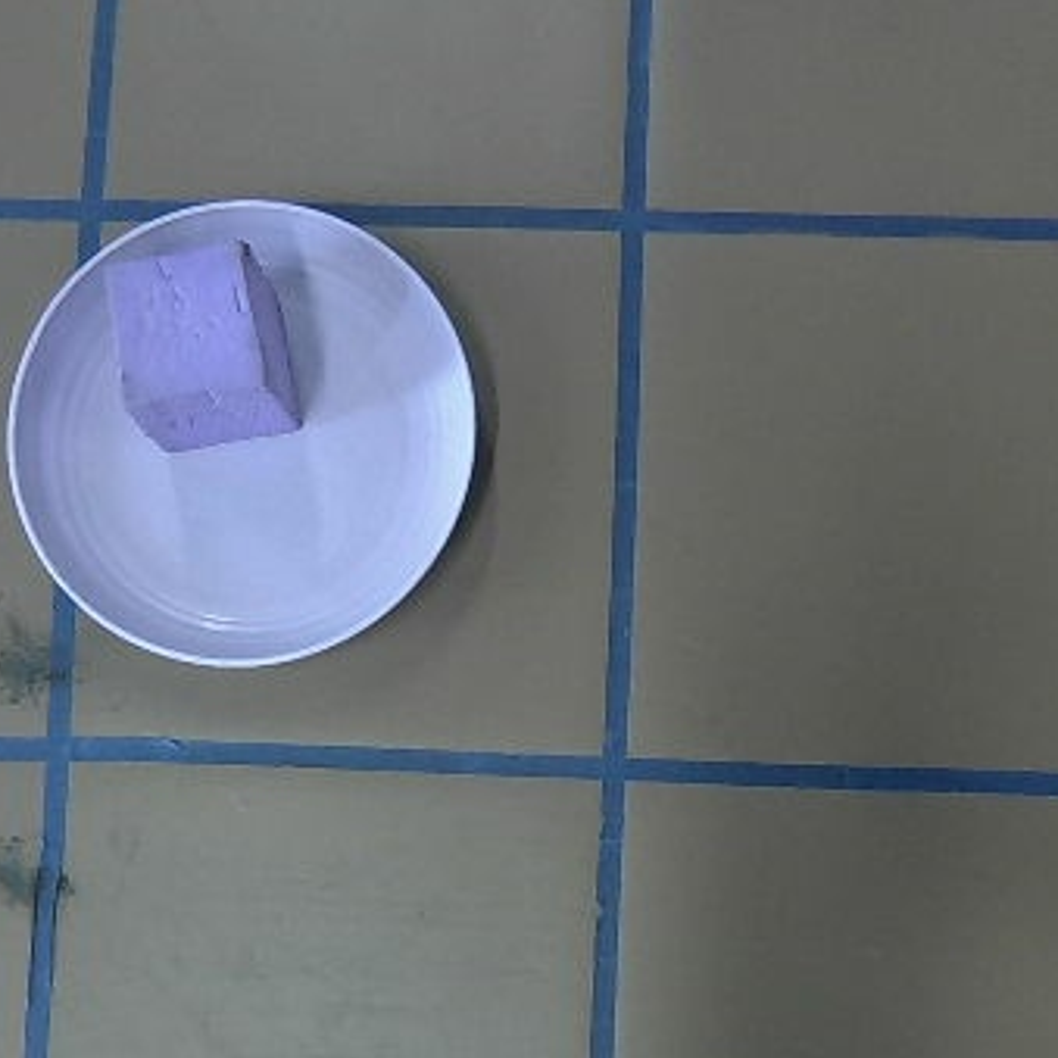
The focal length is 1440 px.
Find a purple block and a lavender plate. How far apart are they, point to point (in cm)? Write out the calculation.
Purple block: at (195, 344), depth ~ 57.0 cm
Lavender plate: at (347, 575), depth ~ 61.6 cm
Offset across the image ~ 10.3 cm
Depth offset = 61.6 - 57.0 = 4.6 cm
Distance = sqrt(offset across the image**2 + depth offset**2) = sqrt(10.3**2 + 4.6**2) = 11.3 cm
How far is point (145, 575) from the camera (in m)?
0.622
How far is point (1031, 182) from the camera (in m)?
0.622
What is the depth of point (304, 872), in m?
0.616
